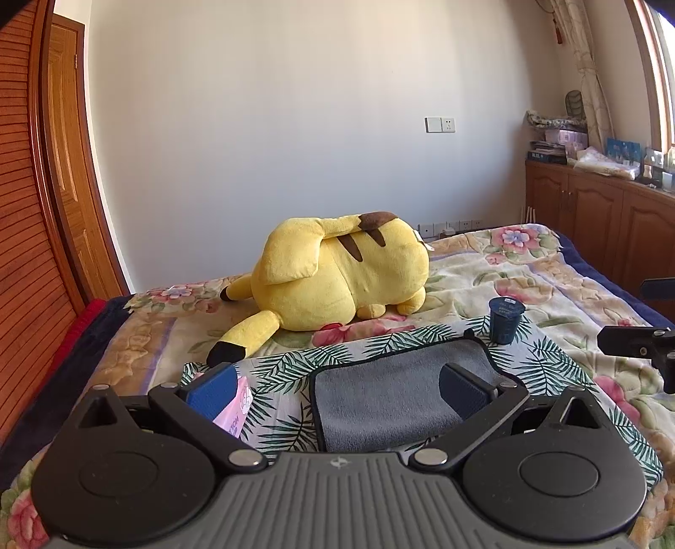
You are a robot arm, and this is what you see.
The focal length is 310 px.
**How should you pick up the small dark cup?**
Grip it gently around its sides and keep it upright, so you don't crush it or spill anything inside.

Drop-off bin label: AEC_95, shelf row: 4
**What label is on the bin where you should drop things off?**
AEC_95

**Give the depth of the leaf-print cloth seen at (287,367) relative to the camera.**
20.9 inches

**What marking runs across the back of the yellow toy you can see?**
Brown stripes

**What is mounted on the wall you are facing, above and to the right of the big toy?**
A light switch and power socket

